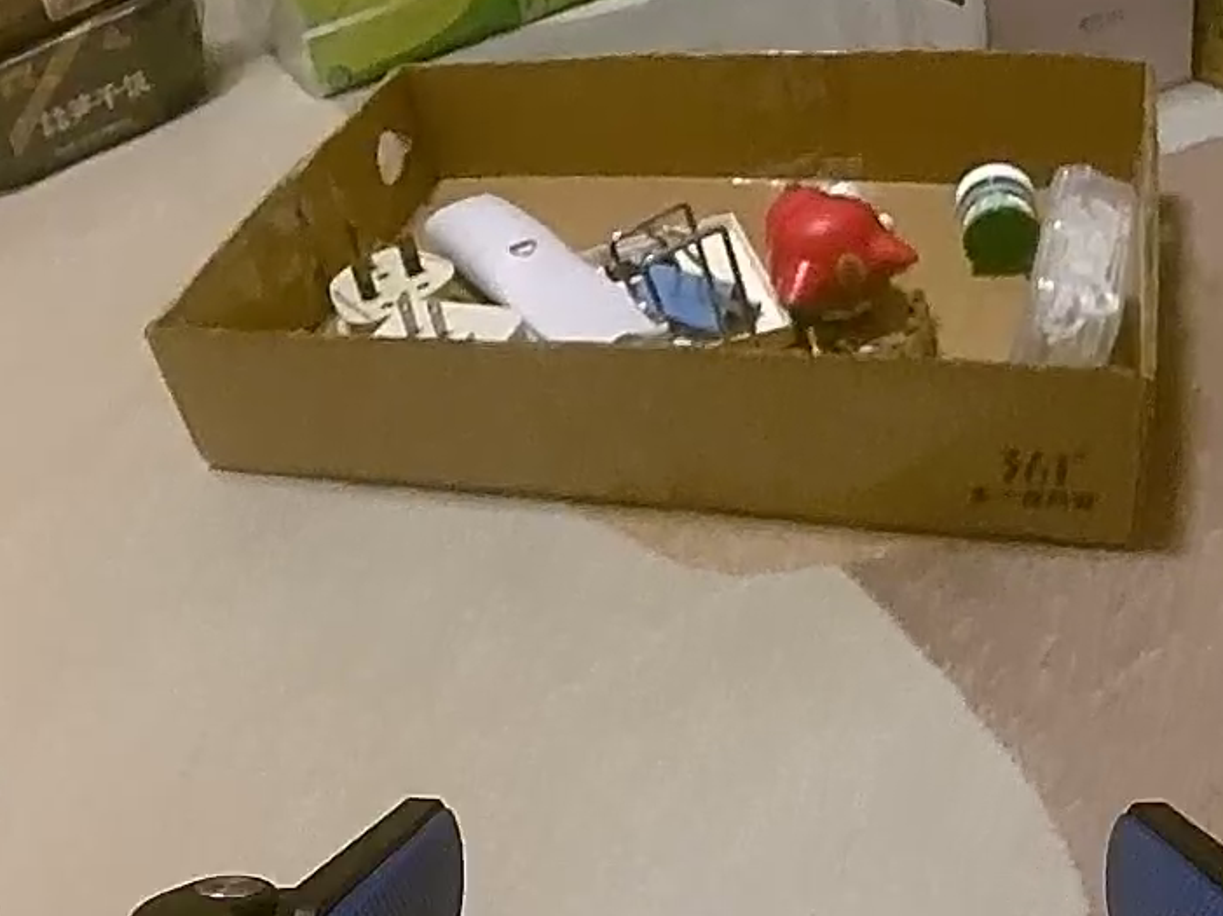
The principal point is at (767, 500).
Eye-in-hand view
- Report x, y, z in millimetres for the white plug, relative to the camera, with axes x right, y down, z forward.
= (-155, -83, 490)
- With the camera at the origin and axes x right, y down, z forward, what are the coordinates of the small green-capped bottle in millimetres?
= (78, -112, 479)
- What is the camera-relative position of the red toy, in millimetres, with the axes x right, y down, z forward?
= (17, -92, 452)
